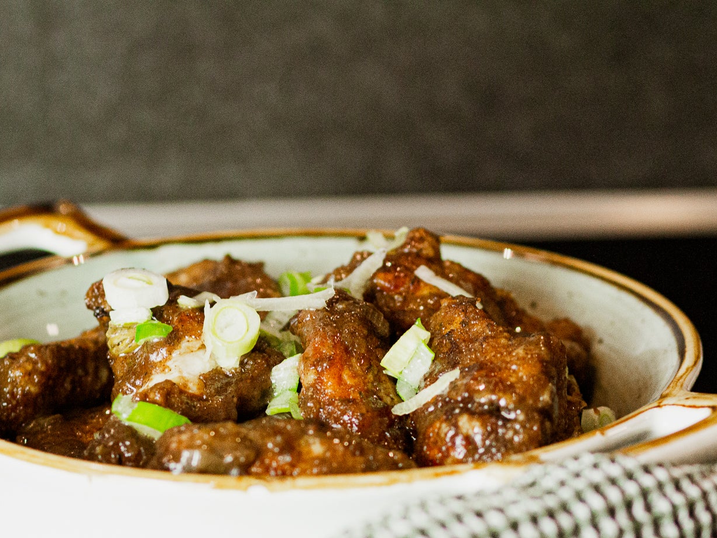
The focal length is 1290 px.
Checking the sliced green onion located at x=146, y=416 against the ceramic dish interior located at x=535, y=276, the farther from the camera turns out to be the ceramic dish interior.
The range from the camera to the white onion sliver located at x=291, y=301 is 33.1 centimeters.
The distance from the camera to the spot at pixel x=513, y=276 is 39.9 centimeters.
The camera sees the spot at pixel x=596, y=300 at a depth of 37.8 centimeters.
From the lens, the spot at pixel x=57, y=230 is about 40.5 centimeters away.
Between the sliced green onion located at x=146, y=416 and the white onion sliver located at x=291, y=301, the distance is 5.3 centimeters.
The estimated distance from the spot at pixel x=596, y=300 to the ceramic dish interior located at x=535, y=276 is 2.4 centimeters.
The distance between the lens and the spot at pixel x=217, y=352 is 31.6 centimeters.
